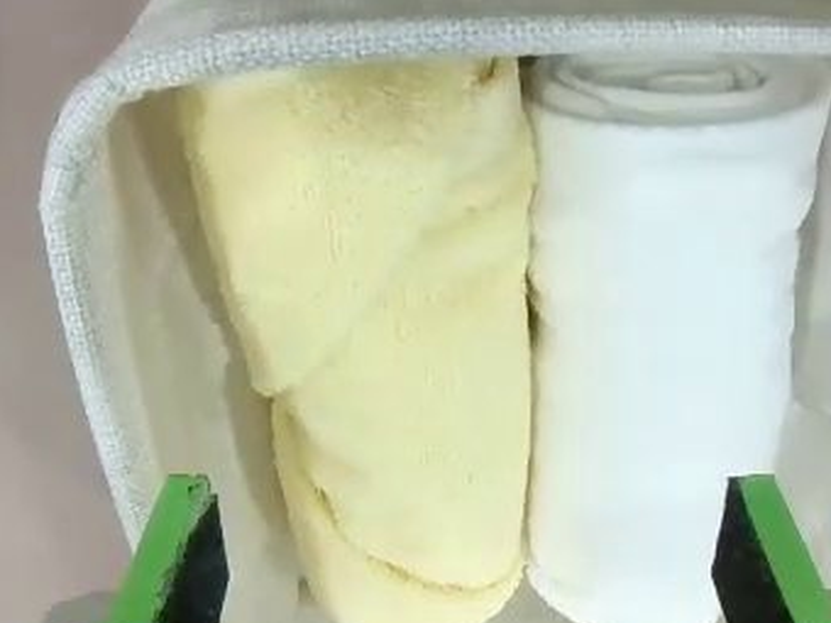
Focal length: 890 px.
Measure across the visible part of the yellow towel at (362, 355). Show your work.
Actual size ~ 6.8 cm
Edges: (250, 374), (527, 328)
Size in pixels = sqrt((527 - 250)**2 + (374 - 328)**2) = 281 px
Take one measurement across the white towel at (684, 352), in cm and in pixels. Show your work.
Actual size ~ 6.8 cm
Edges: (535, 353), (789, 352)
Size in pixels = sqrt((789 - 535)**2 + (353 - 352)**2) = 254 px
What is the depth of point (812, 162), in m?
0.202
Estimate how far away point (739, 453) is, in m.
0.240
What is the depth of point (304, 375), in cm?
20.2
